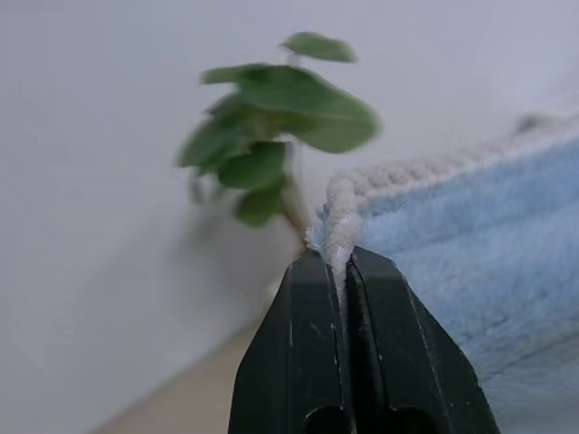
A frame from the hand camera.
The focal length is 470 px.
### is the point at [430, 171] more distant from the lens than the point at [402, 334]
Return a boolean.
true

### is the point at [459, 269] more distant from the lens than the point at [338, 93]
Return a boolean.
false

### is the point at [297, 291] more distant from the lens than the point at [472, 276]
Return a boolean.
false

